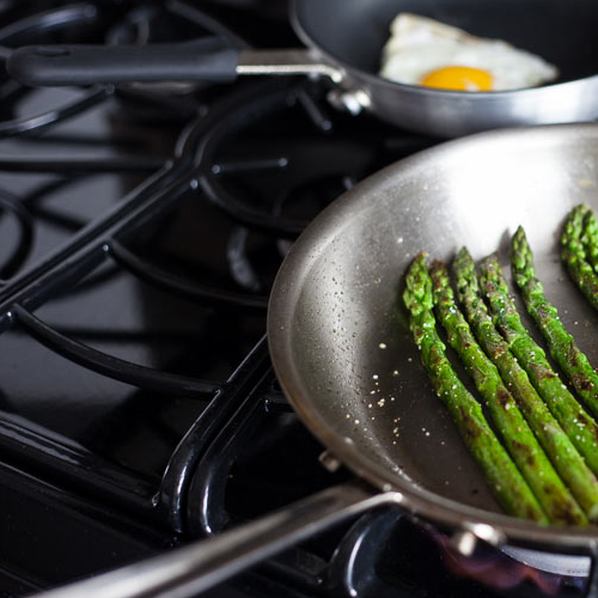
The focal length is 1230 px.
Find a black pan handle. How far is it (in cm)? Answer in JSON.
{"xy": [123, 63], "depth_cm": 65.3}
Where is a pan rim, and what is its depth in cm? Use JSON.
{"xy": [593, 532], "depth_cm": 45.6}
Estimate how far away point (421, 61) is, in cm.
74.2
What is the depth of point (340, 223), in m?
0.597
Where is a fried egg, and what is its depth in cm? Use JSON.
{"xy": [457, 59], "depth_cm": 74.6}
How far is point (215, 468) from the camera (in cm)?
52.2
